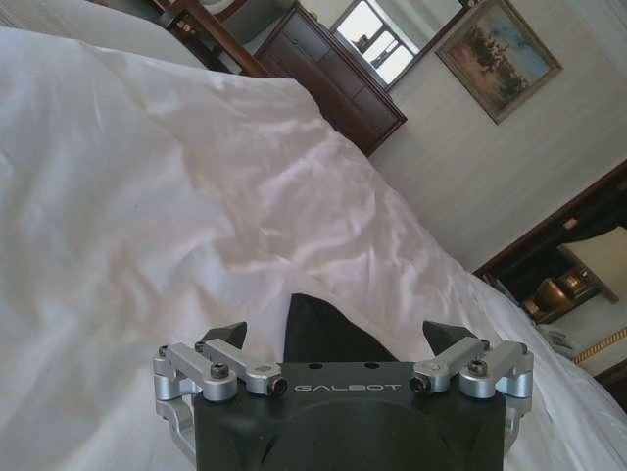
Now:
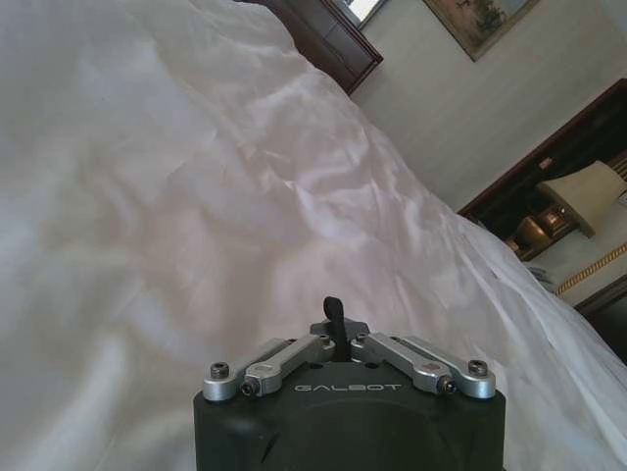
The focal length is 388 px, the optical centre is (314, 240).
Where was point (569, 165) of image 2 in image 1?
[594, 227]
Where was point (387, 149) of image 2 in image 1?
[398, 211]
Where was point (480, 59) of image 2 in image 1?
[503, 122]
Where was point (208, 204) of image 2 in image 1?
[205, 286]
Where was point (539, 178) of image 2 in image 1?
[561, 239]
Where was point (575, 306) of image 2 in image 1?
[596, 375]
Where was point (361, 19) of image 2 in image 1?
[387, 82]
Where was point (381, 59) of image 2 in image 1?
[405, 119]
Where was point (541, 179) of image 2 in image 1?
[563, 240]
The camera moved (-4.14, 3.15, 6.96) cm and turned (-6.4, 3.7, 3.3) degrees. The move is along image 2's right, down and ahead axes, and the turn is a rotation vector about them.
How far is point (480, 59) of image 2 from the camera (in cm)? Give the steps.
In image 1: (503, 122)
Lens distortion: small
Without the rotation = (503, 122) rotated by (6.4, -3.7, -3.3) degrees = (472, 67)
Shift in x = 472 - 480 = -8 px, too small to triangulate
Estimated depth ≈ 313.1 cm
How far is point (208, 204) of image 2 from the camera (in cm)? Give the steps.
In image 1: (205, 286)
Lens distortion: small
Without the rotation = (205, 286) rotated by (6.4, -3.7, -3.3) degrees = (180, 250)
Shift in y = 250 - 204 = 46 px
Pixels from centre = 250 - 240 = 10 px
Depth = (focal length × move down - pixels from centre × move ahead) / shift = (388 × 3.15 - 10 × 6.96) / 46 = (1222.2 - 69.6) / 46 = 1152.6 / 46 = 25.1 cm
